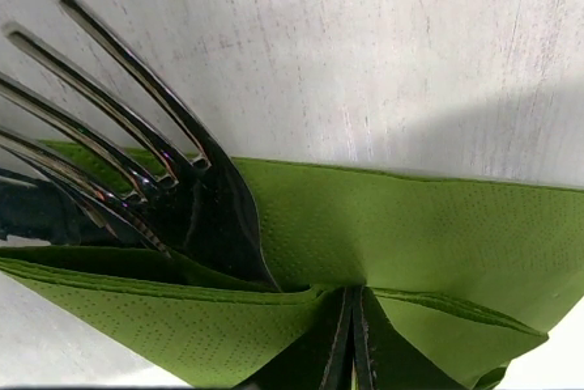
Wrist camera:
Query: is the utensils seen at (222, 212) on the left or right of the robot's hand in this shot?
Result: Left
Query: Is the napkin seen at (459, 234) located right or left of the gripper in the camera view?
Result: Right
